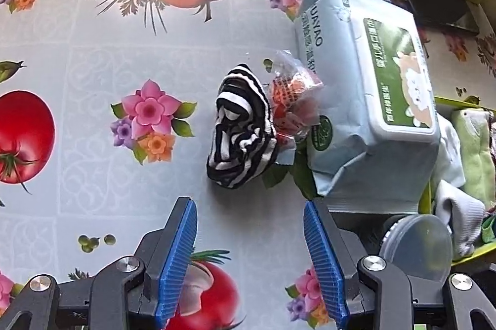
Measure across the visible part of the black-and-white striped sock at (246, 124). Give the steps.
True size ≈ 6.9 cm
Opposite edges: (238, 186), (254, 75)
Apparent size = √((254 - 238)² + (186 - 75)²) = 112 px
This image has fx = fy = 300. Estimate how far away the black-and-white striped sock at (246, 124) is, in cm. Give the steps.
Depth = focal length × true size / apparent size = 300 × 6.9 / 112 = 18.5 cm
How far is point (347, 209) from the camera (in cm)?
19.4
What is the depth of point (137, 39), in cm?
21.2
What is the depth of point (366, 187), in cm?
19.4
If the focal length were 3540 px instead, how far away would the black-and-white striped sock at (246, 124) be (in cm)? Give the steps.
Depth = focal length × true size / apparent size = 3540 × 6.9 / 112 = 218.1 cm
